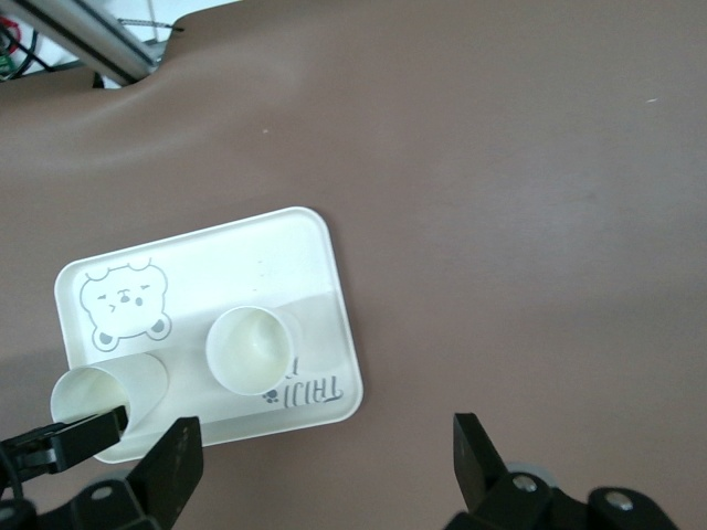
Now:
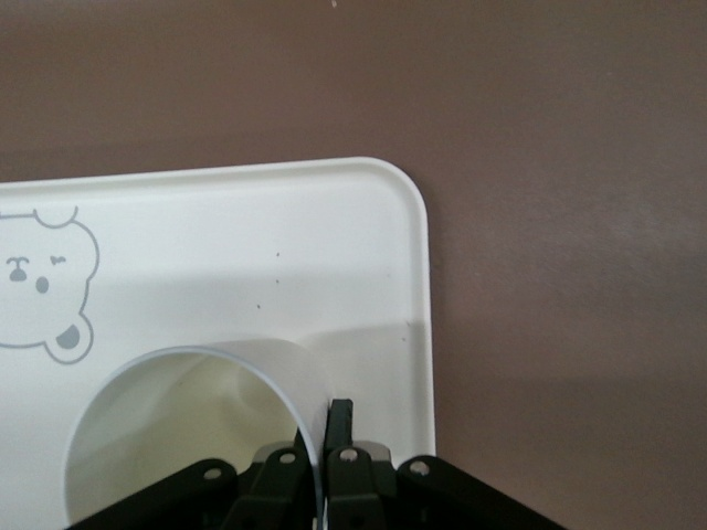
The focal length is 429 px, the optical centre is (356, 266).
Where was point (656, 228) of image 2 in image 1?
[439, 215]
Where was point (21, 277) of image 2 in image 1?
[127, 300]
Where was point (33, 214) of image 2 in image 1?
[127, 265]
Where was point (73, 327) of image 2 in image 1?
[159, 320]
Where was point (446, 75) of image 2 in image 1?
[327, 158]
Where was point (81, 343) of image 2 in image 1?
[165, 328]
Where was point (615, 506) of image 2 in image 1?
[444, 353]
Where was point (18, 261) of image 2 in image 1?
[123, 291]
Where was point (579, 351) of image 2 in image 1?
[414, 282]
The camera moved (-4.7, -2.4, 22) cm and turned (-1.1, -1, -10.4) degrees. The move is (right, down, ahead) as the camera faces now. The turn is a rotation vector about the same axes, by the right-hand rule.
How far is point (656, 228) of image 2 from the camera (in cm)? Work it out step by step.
Same point in image 1: (439, 215)
Lens distortion: small
With the camera's turn undone = (439, 215) rotated by (1.1, 1, 10.4) degrees = (456, 223)
Parallax in x = 456 − 656 = -200 px
Pixels from centre = 456 − 356 = 100 px
Depth = (focal length × move right − pixels from centre × move ahead) ÷ parallax = (429 × (-4.7) − 100 × 22) ÷ (-200) = (-2016.3 − 2200) ÷ (-200) = -4216.3 ÷ (-200) = 21.1 cm
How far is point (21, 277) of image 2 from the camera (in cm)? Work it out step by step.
Same point in image 1: (127, 300)
Lens distortion: small
With the camera's turn undone = (127, 300) rotated by (1.1, 1, 10.4) degrees = (135, 251)
Parallax in x = 135 − 21 = 114 px
Pixels from centre = 135 − 356 = -221 px
Depth = (focal length × move right − pixels from centre × move ahead) ÷ parallax = (429 × (-4.7) − (-221) × 22) ÷ 114 = (-2016.3 − (-4862)) ÷ 114 = 2845.7 ÷ 114 = 25.0 cm
